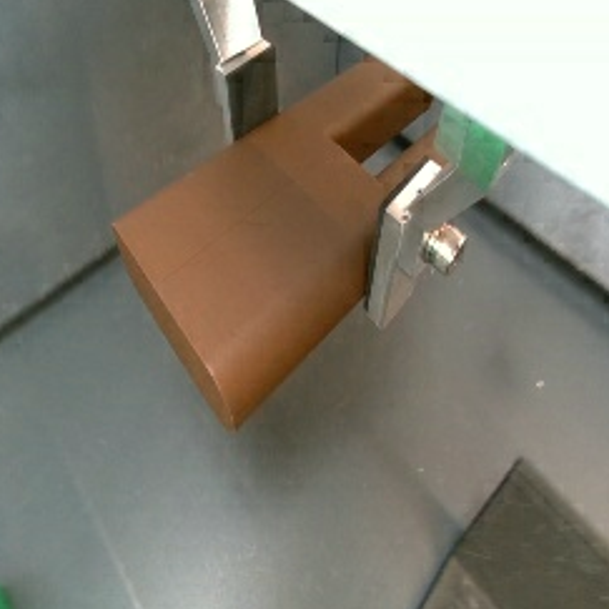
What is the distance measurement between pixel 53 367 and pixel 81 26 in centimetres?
13.9

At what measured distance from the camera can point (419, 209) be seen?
0.108 m

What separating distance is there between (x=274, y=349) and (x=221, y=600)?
0.304ft

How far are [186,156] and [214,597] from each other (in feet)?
0.609

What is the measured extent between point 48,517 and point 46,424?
3.4 cm

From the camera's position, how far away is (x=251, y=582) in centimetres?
15.8

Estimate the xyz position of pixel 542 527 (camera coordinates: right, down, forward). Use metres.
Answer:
(0.086, 0.061, 0.142)

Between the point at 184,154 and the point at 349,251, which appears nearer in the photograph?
the point at 349,251

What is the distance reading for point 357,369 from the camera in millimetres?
204

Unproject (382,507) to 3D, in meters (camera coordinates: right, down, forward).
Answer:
(0.034, 0.067, 0.174)

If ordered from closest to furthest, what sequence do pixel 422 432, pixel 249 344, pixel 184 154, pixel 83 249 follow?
pixel 249 344 < pixel 422 432 < pixel 83 249 < pixel 184 154

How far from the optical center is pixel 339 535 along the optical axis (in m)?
0.168

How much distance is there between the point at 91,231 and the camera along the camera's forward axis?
0.218 meters

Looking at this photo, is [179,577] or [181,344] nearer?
[181,344]

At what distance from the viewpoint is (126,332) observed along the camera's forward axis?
20.9 centimetres

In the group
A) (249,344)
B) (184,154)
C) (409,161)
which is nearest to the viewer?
(249,344)

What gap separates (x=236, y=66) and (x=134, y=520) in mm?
146

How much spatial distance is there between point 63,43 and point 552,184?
0.282 meters

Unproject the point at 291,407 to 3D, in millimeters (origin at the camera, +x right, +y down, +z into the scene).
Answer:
(-6, 38, 193)

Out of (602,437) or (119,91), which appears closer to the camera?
(602,437)

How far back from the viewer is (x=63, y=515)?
6.56 inches

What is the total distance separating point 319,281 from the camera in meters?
0.121

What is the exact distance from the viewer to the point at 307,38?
285 mm
